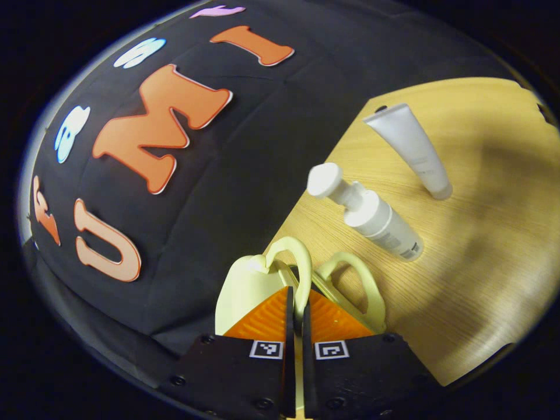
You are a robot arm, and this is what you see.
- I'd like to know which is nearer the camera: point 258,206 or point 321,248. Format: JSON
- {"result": "point 321,248"}
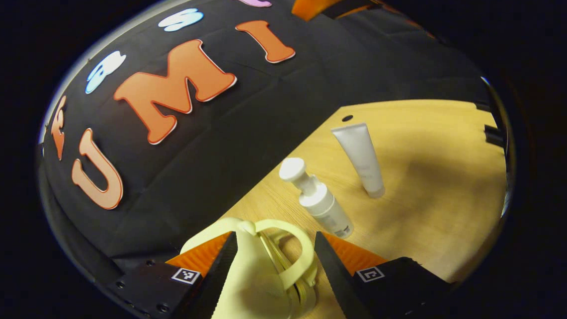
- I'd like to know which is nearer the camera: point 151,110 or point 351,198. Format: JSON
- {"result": "point 351,198"}
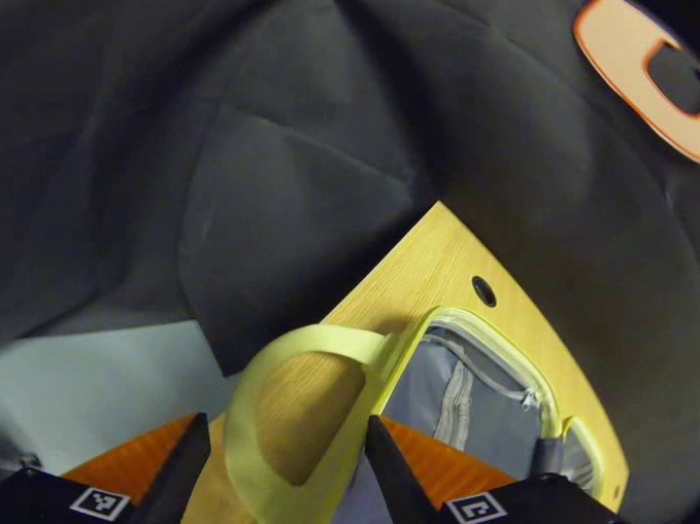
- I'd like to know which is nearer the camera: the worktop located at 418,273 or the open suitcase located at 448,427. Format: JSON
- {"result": "open suitcase"}
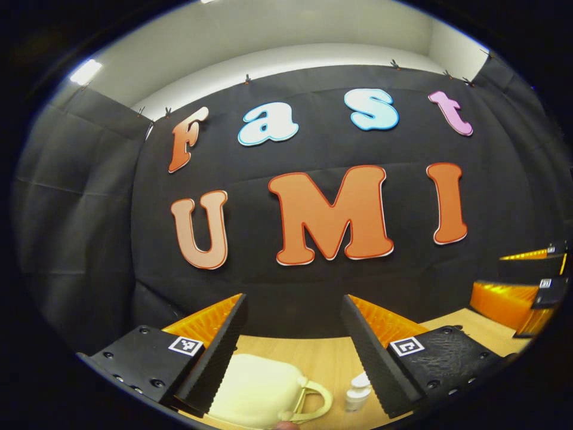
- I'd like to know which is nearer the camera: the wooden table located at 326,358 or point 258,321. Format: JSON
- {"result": "wooden table located at 326,358"}
